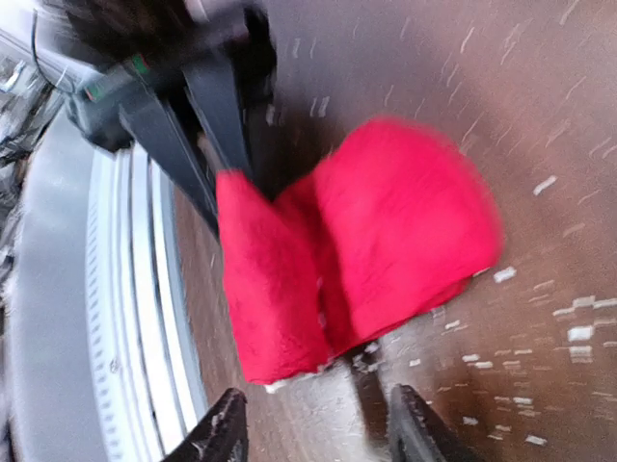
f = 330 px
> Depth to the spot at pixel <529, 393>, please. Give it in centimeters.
9.5 cm
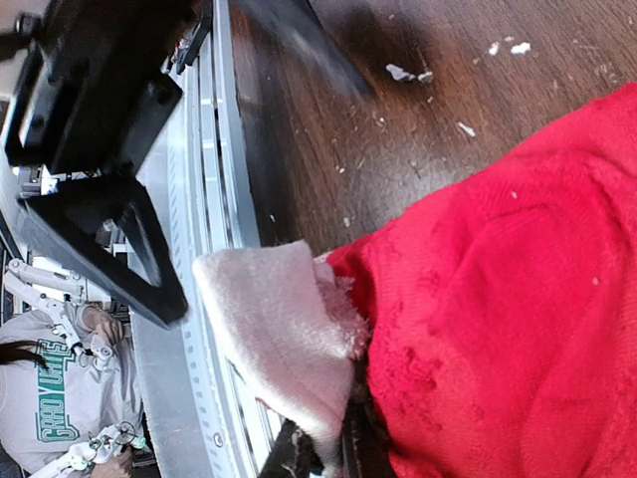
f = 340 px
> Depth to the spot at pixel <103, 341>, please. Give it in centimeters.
79.2 cm
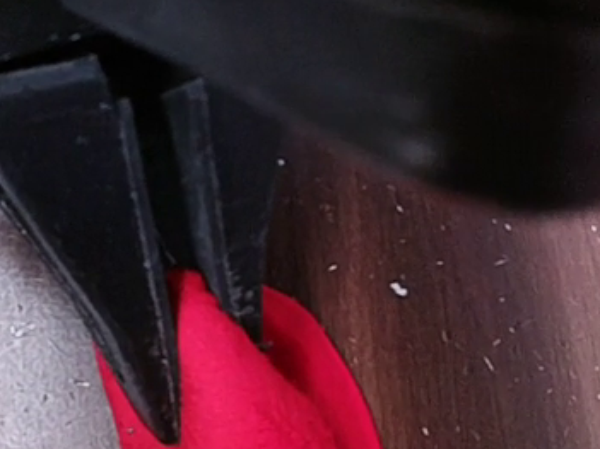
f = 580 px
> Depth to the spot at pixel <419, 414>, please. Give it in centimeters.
14.9 cm
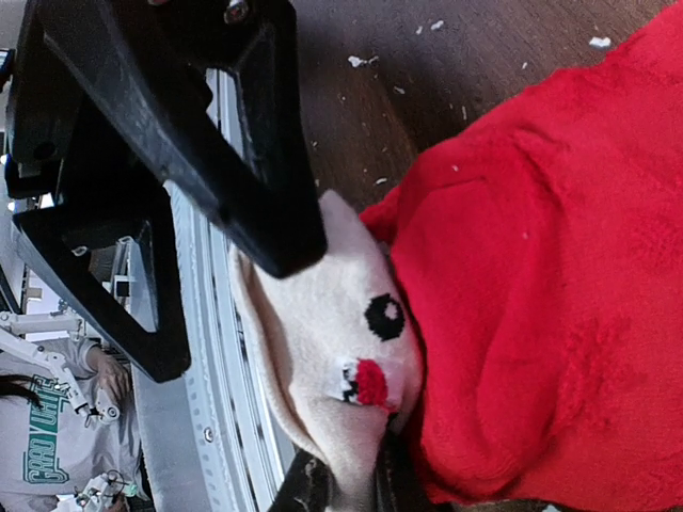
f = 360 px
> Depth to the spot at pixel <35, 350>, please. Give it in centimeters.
74.6 cm
